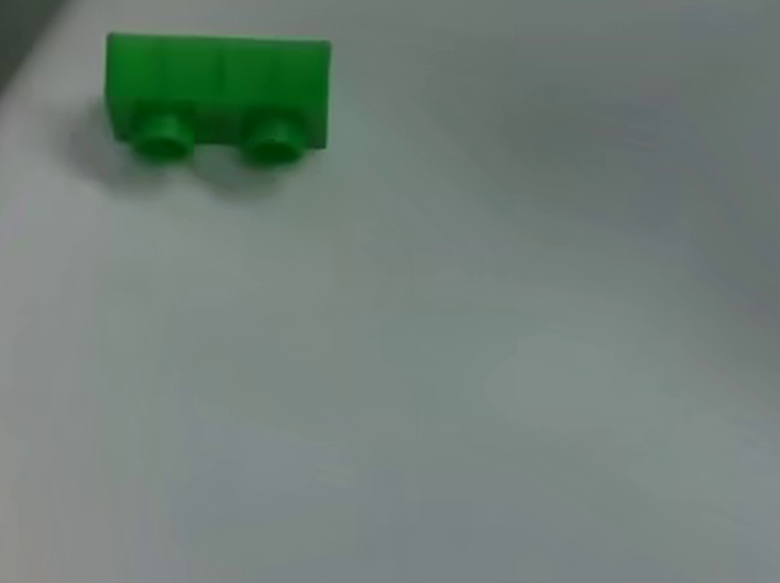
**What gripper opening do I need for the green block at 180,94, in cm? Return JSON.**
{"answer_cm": 1.5}

